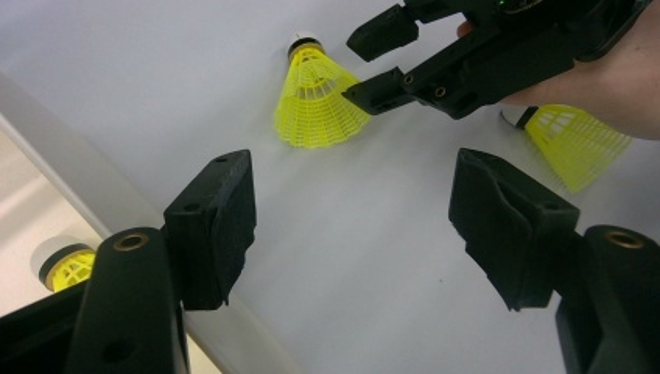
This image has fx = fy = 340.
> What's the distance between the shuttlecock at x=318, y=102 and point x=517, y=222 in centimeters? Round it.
17 cm
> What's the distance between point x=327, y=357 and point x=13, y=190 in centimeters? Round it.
22 cm
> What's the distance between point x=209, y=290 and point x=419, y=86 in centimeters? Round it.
14 cm
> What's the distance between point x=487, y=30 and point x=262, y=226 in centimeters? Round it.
17 cm
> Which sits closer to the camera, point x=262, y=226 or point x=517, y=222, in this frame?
point x=517, y=222
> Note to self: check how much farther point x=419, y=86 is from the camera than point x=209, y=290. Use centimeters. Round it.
9 cm
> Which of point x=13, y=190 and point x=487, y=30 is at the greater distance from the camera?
point x=13, y=190
